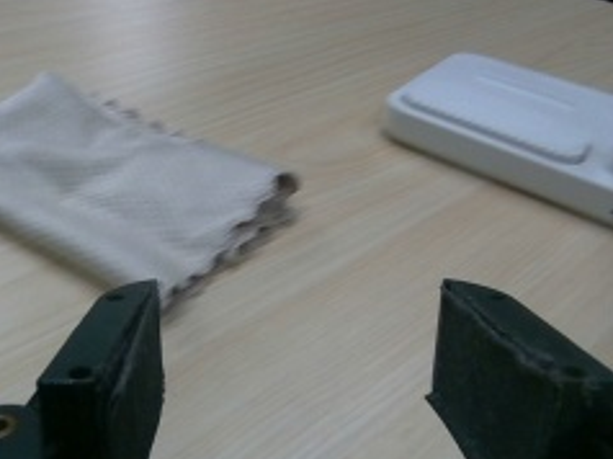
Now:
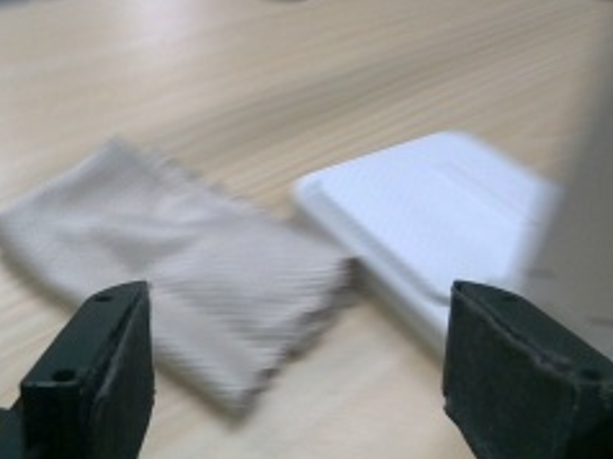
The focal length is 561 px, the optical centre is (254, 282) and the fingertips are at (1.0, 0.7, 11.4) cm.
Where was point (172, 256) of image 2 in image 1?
[102, 176]
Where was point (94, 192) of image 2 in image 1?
[27, 121]
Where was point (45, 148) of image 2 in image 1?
out of view
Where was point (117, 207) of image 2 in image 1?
[49, 134]
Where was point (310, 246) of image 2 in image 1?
[243, 164]
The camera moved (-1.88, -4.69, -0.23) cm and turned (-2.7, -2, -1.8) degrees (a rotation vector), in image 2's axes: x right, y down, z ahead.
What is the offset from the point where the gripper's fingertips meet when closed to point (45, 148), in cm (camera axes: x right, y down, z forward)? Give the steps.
Same point in image 1: out of view, so can't triangulate
Depth ≈ 30.4 cm
Right of the camera = (x - centre x) × depth / focal length = (45 - 254) × 30.4 / 561 = -11.3 cm
Down from the camera = (y - centre y) × depth / focal length = (148 - 282) × 30.4 / 561 = -7.3 cm
Offset = (right, down, depth) - fingertips = (-11.3, -7.3, 30.4) - (1.0, 0.7, 11.4) = (-12.3, -8.0, 19.0) cm
Would closing now pinch that exact spot? no
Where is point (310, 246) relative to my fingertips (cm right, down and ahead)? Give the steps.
Same point in image 1: (243, 164)
Lens distortion: small
With the camera's turn undone = (243, 164) rotated by (2.7, 2, 1.8) degrees = (267, 136)
Disparity in y = 136 - 246 = -110 px
Pixels from centre = 136 - 282 = -146 px
Depth = (focal length × move down - pixels from centre × move ahead) / disparity = (561 × (-4.69) - (-146) × (-0.23)) / (-110) = (-2631.09 - 33.58) / (-110) = -2664.67 / (-110) = 24.2 cm
Right of the camera = (x - centre x) × depth / focal length = (310 - 254) × 24.2 / 561 = 2.4 cm
Down from the camera = (y - centre y) × depth / focal length = (246 - 282) × 24.2 / 561 = -1.6 cm
Offset = (right, down, depth) - fingertips = (2.4, -1.6, 24.2) - (1.0, 0.7, 11.4) = (1.4, -2.3, 12.8) cm
Would closing now pinch that exact spot? no
